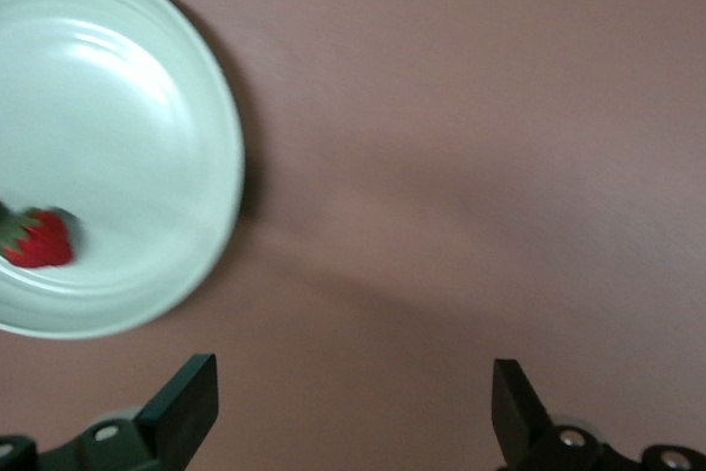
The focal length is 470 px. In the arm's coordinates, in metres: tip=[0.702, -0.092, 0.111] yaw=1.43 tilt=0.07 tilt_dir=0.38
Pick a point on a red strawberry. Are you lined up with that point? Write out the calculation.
Red strawberry: at (33, 237)
Spot straight below the gripper: (360, 283)
Gap right in the image ≈ -0.169 m
Gap up in the image ≈ 0.038 m
Image right, in the arm's axes = (cos(yaw), sin(yaw)) = (cos(1.43), sin(1.43)) = (0.140, 0.990)
Image up, in the arm's axes = (-sin(yaw), cos(yaw)) = (-0.990, 0.140)
Move = gap right × image right + gap up × image up = -0.169 × (0.140, 0.990) + 0.038 × (-0.990, 0.140) = (-0.061, -0.162) m
Target = tip + move = (0.702, -0.092) + (-0.061, -0.162) = (0.641, -0.254) m
Length of the move = √((-0.061)² + (-0.162)²) = 0.173 m
Lined up (within 0.02 m)? 0.173 ≥ 0.02, so no
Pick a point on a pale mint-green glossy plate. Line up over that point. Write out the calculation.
Pale mint-green glossy plate: at (116, 122)
Spot straight below the gripper: (360, 283)
Gap right in the image ≈ -0.128 m
Gap up in the image ≈ 0.096 m
Image right, in the arm's axes = (cos(yaw), sin(yaw)) = (cos(1.43), sin(1.43)) = (0.140, 0.990)
Image up, in the arm's axes = (-sin(yaw), cos(yaw)) = (-0.990, 0.140)
Move = gap right × image right + gap up × image up = -0.128 × (0.140, 0.990) + 0.096 × (-0.990, 0.140) = (-0.113, -0.113) m
Target = tip + move = (0.702, -0.092) + (-0.113, -0.113) = (0.589, -0.205) m
Length of the move = √((-0.113)² + (-0.113)²) = 0.160 m
Already lined up (within 0.02 m)? 0.160 ≥ 0.02, so no
